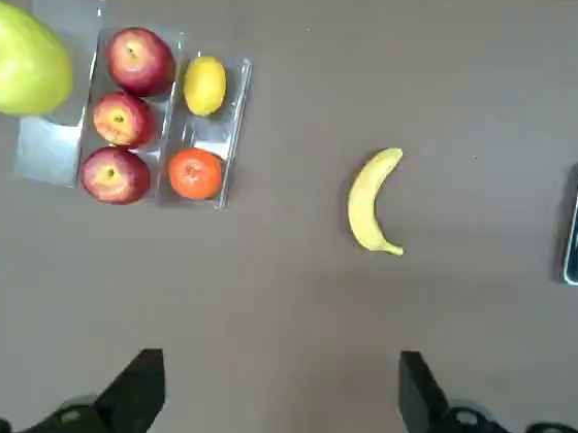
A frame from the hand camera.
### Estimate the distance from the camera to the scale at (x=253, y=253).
I don't see the scale anywhere in the frame.

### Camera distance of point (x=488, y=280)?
~65.8 cm

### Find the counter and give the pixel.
(x=283, y=304)

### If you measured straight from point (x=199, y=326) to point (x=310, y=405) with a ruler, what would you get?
~23.4 cm

